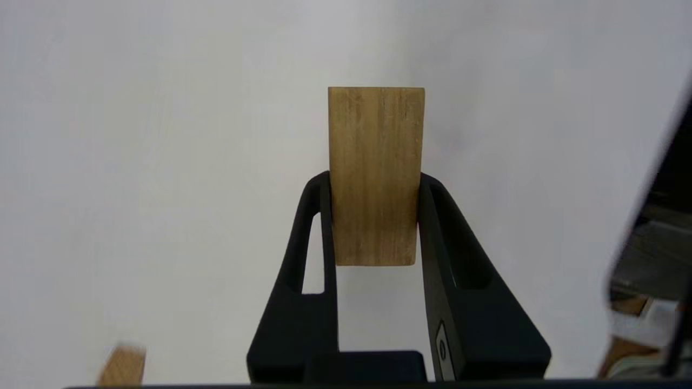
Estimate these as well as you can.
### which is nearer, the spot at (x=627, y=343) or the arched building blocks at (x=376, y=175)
The arched building blocks at (x=376, y=175).

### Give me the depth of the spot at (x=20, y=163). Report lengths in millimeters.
261mm.

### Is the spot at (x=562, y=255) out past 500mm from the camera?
No.

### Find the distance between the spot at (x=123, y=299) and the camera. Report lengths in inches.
11.1in.

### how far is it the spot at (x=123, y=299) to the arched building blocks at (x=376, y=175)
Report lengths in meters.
0.274m.

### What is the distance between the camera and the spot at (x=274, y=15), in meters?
0.237m.

